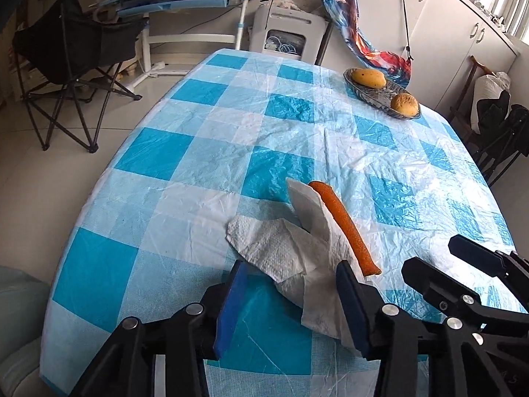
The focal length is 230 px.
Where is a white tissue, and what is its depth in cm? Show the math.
Position in the image: (300, 259)
Opposite edges: (281, 293), (345, 236)
Size in pixels = √((345 − 281)² + (293 − 236)²) = 86 px
Physical size ≈ 4.9 cm
Distance = focal length × physical size / size in pixels = 230 × 4.9 / 86 = 13.1 cm
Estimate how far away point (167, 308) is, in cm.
10.1
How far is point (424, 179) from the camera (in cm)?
22.8
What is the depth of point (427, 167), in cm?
24.5
